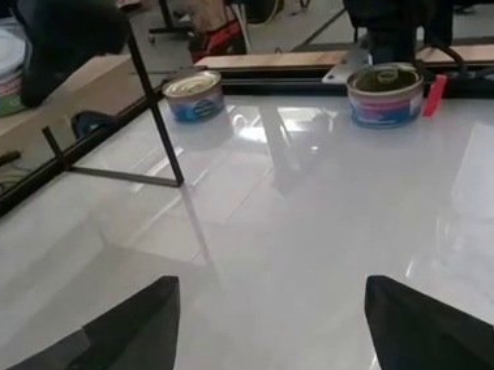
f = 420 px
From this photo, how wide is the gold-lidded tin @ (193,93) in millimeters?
approximately 76 millimeters
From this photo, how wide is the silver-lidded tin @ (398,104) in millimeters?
approximately 77 millimeters
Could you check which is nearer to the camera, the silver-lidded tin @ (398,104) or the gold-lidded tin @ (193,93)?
the silver-lidded tin
